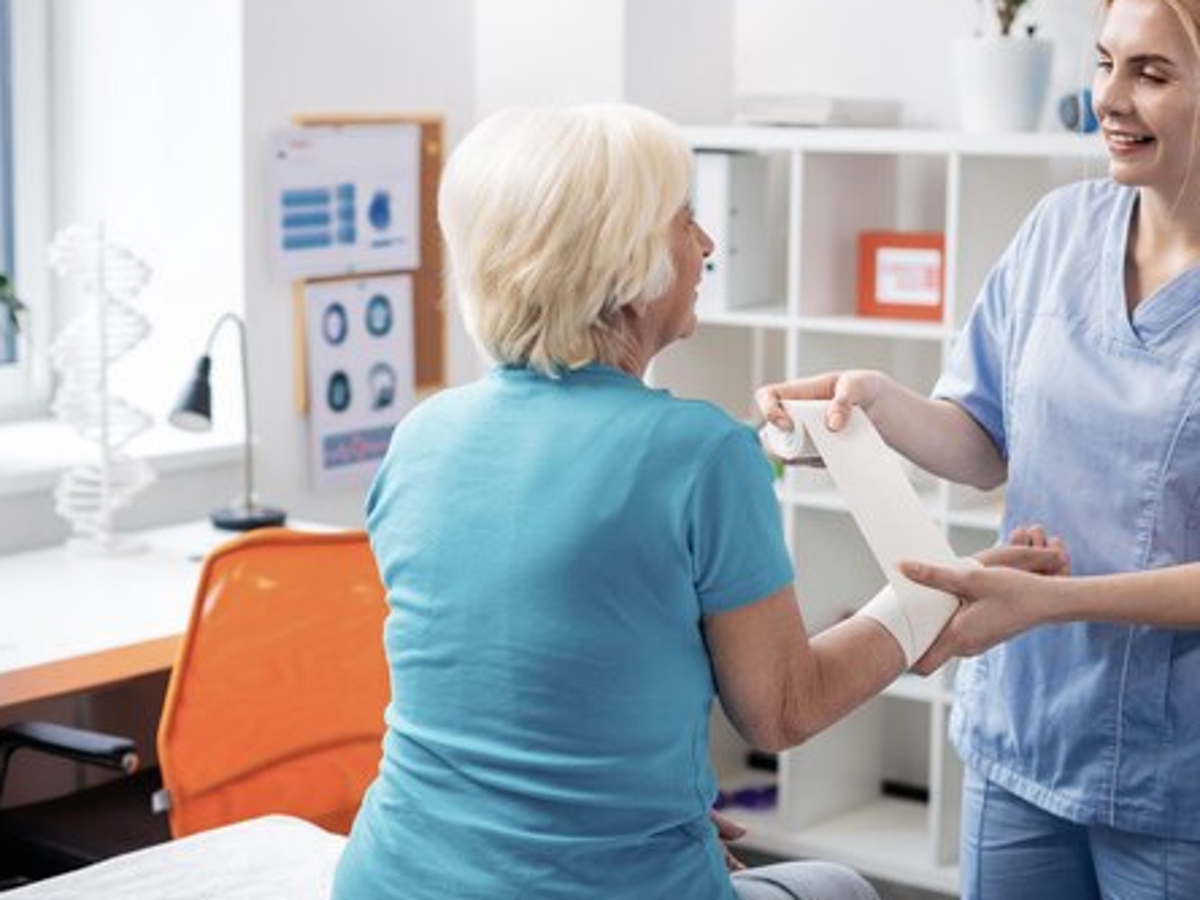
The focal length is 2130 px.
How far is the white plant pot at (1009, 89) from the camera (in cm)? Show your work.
Endpoints: (954, 84), (1051, 84)
Actual size ~ 17.2 cm
Size in the image = 1051 - 954 = 97 px
Distance from the camera = focal length * actual size / size in the image = 2130 * 17.2 / 97 = 377.7 cm
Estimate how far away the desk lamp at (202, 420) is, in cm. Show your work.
Endpoints: (222, 313), (268, 529)
Actual size ~ 36.3 cm
Size in the image = sqrt((268 - 222)**2 + (529 - 313)**2) = 221 px
Distance from the camera = focal length * actual size / size in the image = 2130 * 36.3 / 221 = 349.9 cm
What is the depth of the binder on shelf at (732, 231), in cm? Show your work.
Endpoints: (730, 149), (737, 311)
Actual size ~ 30.7 cm
Size in the image = sqrt((737 - 730)**2 + (311 - 149)**2) = 162 px
Distance from the camera = focal length * actual size / size in the image = 2130 * 30.7 / 162 = 403.6 cm
